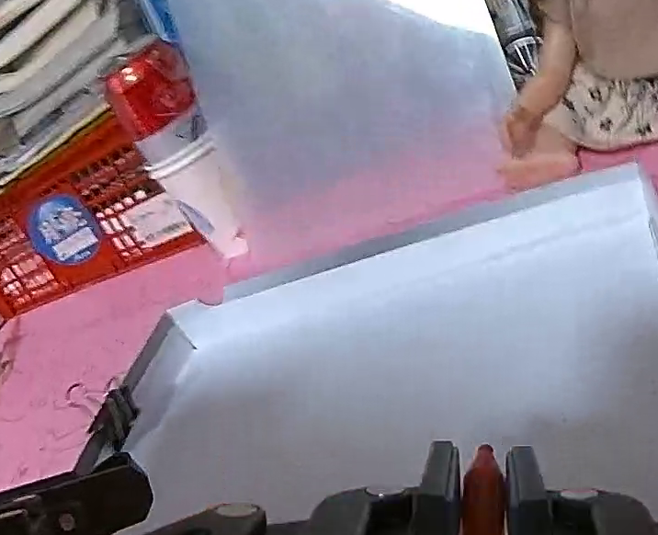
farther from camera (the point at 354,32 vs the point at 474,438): The point at 354,32.
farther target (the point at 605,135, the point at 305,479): The point at 605,135.
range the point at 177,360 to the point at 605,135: 30.4cm.
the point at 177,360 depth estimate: 42.6cm.
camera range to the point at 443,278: 36.1cm.
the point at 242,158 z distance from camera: 50.9cm.
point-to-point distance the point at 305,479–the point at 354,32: 31.4cm.
